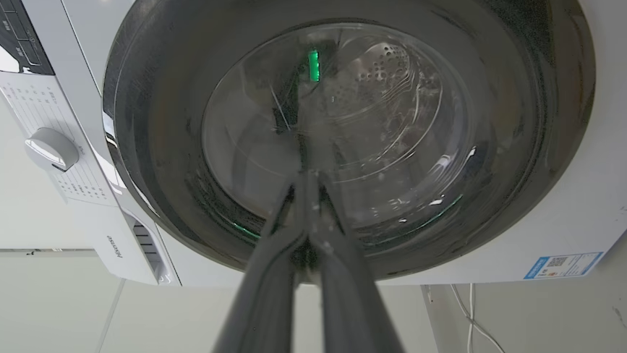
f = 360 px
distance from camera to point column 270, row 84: 38.7 cm
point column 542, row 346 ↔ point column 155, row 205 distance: 90.2 cm
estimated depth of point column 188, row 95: 33.4 cm
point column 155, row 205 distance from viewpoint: 42.0 cm
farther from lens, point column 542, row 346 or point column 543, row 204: Point column 542, row 346
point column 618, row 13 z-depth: 32.0 cm
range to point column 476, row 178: 43.7 cm
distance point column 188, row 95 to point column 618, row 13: 40.6 cm
